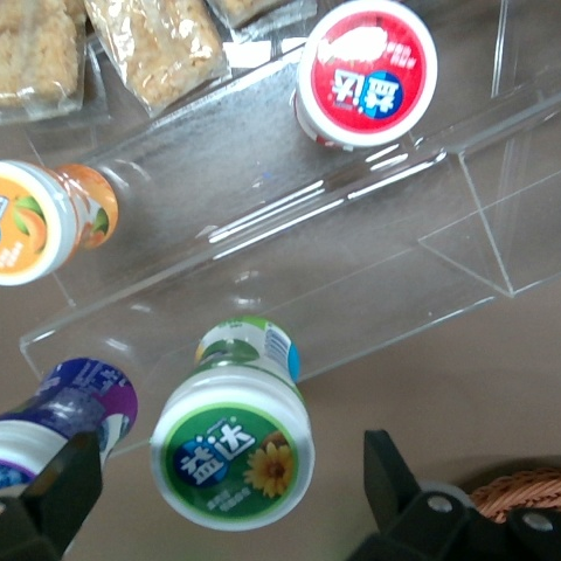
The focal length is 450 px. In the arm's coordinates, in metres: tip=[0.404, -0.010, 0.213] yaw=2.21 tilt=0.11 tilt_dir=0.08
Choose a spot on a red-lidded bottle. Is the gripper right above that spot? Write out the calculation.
Red-lidded bottle: pixel (367, 71)
Going straight down, the gripper lands at: (236, 435)
Offset right in the picture ≈ 0.049 m
Offset up in the picture ≈ 0.127 m
Picture right, in the arm's axes = (cos(yaw), sin(yaw)) = (cos(2.21), sin(2.21)) = (-0.597, 0.803)
Picture up, in the arm's axes = (-sin(yaw), cos(yaw)) = (-0.803, -0.597)
Move = offset right × picture right + offset up × picture up = 0.049 × (-0.597, 0.803) + 0.127 × (-0.803, -0.597) = (-0.131, -0.036) m
Goal = tip + move = (0.404, -0.010) + (-0.131, -0.036) = (0.273, -0.046) m
Length of the move = √((-0.131)² + (-0.036)²) = 0.136 m
Lined up (within 0.02 m)? 0.136 ≥ 0.02, so no
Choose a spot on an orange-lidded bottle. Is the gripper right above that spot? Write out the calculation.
Orange-lidded bottle: pixel (6, 221)
Going straight down, the gripper lands at: (236, 435)
Offset right in the picture ≈ -0.104 m
Offset up in the picture ≈ 0.072 m
Picture right, in the arm's axes = (cos(yaw), sin(yaw)) = (cos(2.21), sin(2.21)) = (-0.597, 0.803)
Picture up, in the arm's axes = (-sin(yaw), cos(yaw)) = (-0.803, -0.597)
Move = offset right × picture right + offset up × picture up = -0.104 × (-0.597, 0.803) + 0.072 × (-0.803, -0.597) = (0.004, -0.126) m
Goal = tip + move = (0.404, -0.010) + (0.004, -0.126) = (0.408, -0.136) m
Length of the move = √(0.004² + (-0.126)²) = 0.126 m
Lined up (within 0.02 m)? 0.126 ≥ 0.02, so no
